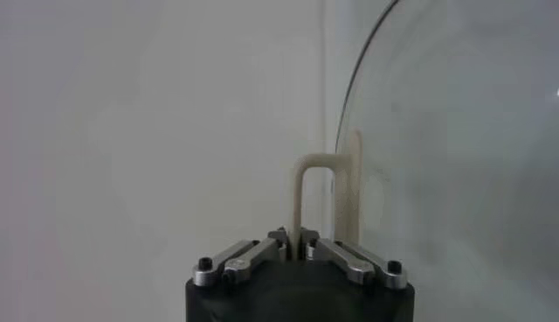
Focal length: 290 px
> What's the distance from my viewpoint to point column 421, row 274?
9.7 in.
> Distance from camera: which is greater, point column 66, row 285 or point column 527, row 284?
Point column 66, row 285.
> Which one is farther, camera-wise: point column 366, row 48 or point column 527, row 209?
Point column 366, row 48.
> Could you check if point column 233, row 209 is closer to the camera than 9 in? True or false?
False.
